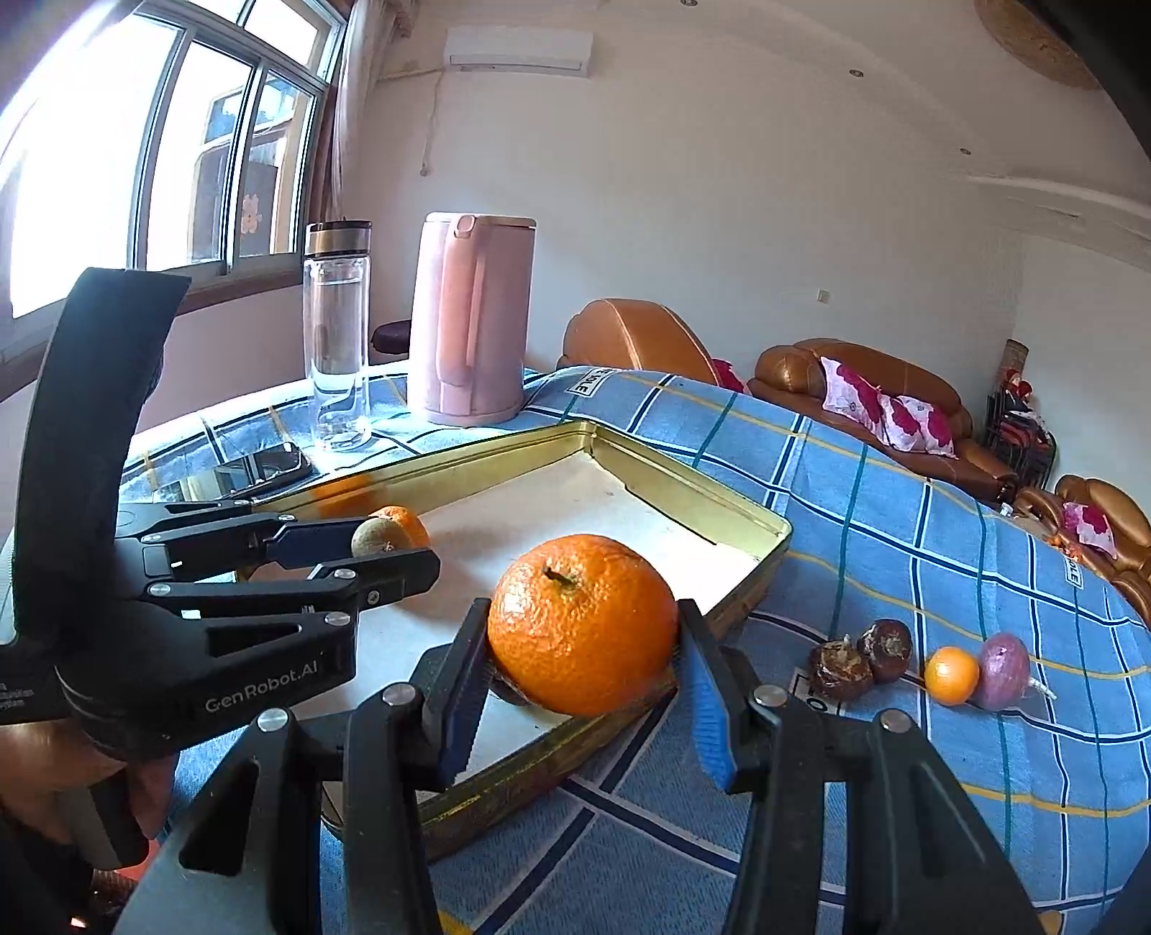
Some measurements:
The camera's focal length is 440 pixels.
Question: If the image were flipped left-to-right, on which side of the dark brown fruit at x=885, y=644 would the mandarin at x=581, y=621 be, right or left?
Answer: Right.

Question: Suppose the picture is shown in a mirror. Does the dark brown fruit at x=885, y=644 then appear on the right?
Answer: No.

